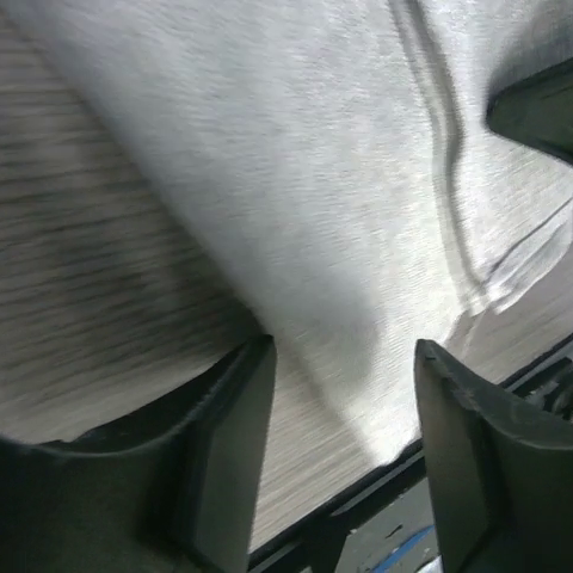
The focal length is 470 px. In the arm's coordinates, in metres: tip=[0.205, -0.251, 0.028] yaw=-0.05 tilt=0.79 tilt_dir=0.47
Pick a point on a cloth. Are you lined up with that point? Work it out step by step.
Cloth: pixel (312, 136)
Where the gripper would land if it went straight down: (308, 323)
Gap right in the picture ≈ 0.002 m
Gap up in the picture ≈ 0.062 m
Picture right, in the arm's axes = (cos(yaw), sin(yaw)) = (cos(-0.05), sin(-0.05)) = (0.999, -0.050)
Picture up, in the arm's axes = (-sin(yaw), cos(yaw)) = (0.050, 0.999)
Move = gap right × picture right + gap up × picture up = 0.002 × (0.999, -0.050) + 0.062 × (0.050, 0.999) = (0.005, 0.062) m
Target = tip + move = (0.205, -0.251) + (0.005, 0.062) = (0.210, -0.189) m
Distance to move = √(0.005² + 0.062²) = 0.062 m
Lined up (within 0.02 m)? 0.062 ≥ 0.02, so no
